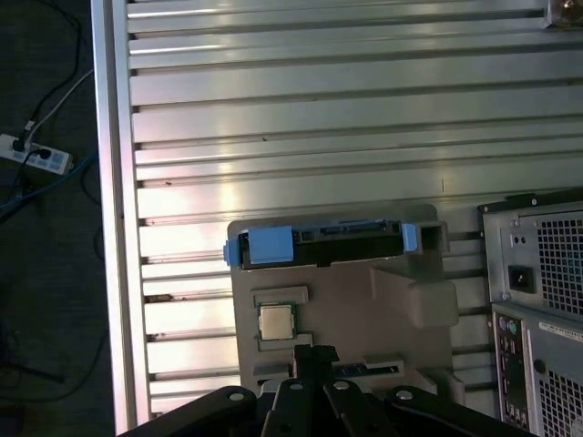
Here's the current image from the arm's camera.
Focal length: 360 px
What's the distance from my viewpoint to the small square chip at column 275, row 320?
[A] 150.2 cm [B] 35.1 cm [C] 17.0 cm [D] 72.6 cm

B

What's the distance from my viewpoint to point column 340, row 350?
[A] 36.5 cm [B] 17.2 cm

A

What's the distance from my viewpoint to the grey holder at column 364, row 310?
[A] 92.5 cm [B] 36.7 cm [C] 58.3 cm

B

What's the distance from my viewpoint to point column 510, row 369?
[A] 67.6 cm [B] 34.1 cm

B

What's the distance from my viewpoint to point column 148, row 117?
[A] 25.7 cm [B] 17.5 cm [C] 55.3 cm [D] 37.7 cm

D

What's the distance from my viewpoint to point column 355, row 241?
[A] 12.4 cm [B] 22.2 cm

B

